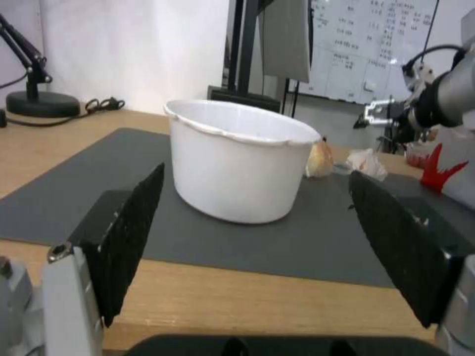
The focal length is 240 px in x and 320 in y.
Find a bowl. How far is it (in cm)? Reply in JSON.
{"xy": [237, 158], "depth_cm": 26.2}
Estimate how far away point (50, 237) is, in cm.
23.2
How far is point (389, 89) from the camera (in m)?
2.943
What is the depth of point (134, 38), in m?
0.717
